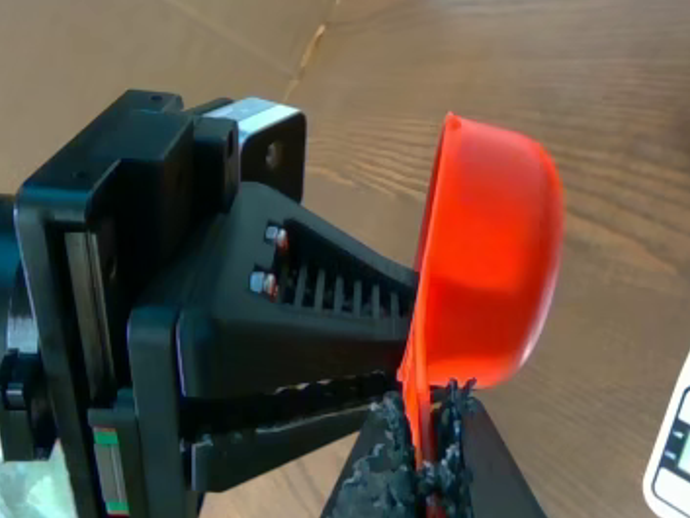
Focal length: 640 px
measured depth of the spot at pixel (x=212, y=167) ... 16 centimetres
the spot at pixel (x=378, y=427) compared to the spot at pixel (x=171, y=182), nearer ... the spot at pixel (x=378, y=427)
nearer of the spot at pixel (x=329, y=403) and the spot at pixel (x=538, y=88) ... the spot at pixel (x=329, y=403)
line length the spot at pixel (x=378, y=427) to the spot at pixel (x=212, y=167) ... 9 centimetres
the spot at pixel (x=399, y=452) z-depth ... 8 centimetres
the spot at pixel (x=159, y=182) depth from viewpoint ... 13 centimetres
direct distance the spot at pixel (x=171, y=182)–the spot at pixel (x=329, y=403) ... 6 centimetres
